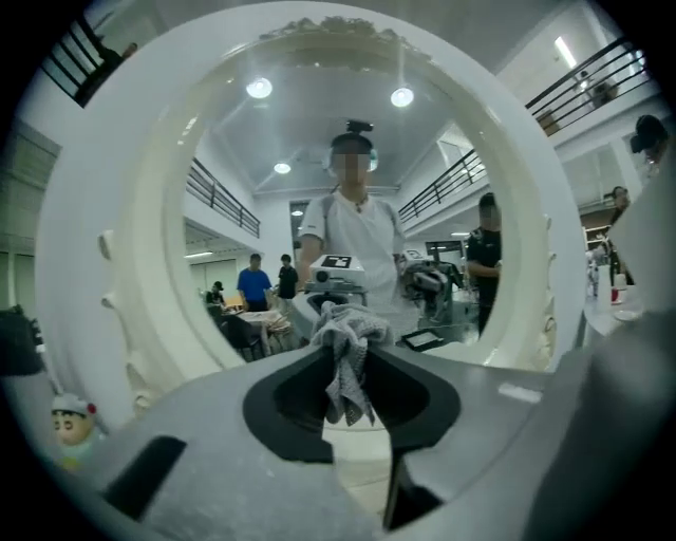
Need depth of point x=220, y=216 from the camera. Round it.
I'd estimate 296 centimeters.
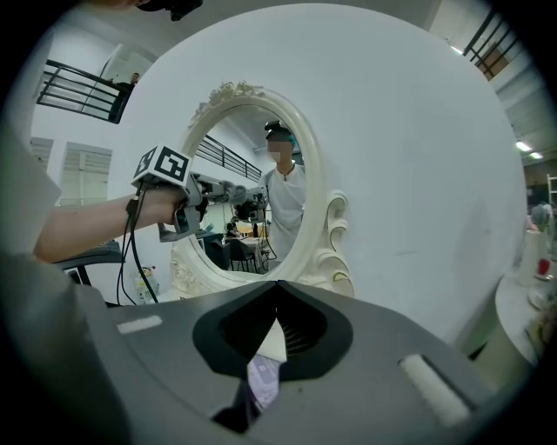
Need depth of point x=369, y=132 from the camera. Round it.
I'd estimate 24 centimeters.
